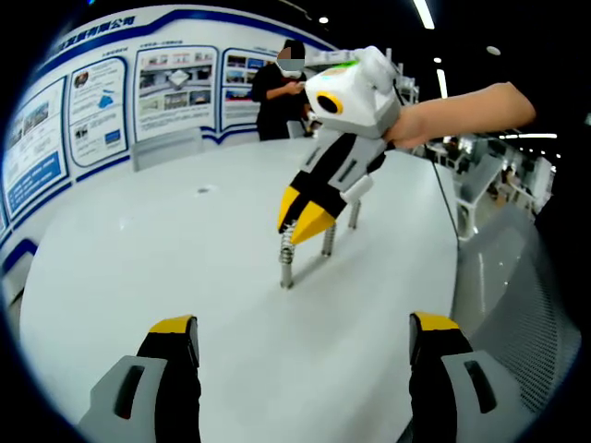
**Question:** the spot at (320, 393) further from lens than the spot at (225, 333)
**Answer:** nope

**Question:** Work out how far the spring at (286, 247) is from the camera's viewpoint. Round it.
**Answer:** 21 cm or so.

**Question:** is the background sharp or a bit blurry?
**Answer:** a bit blurry

**Question:** In this picture, how far from the camera is the spot at (358, 303)? Round it.
**Answer:** Looks like 22 cm.

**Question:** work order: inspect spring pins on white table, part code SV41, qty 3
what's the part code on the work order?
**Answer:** SV41

**Question:** Going by depth from the camera, is the spot at (194, 89) the nearer one relative to the spot at (253, 73)?
**Answer:** yep

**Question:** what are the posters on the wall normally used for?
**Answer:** they're used to display information for people to read.

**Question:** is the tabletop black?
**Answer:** no, the tabletop is white.

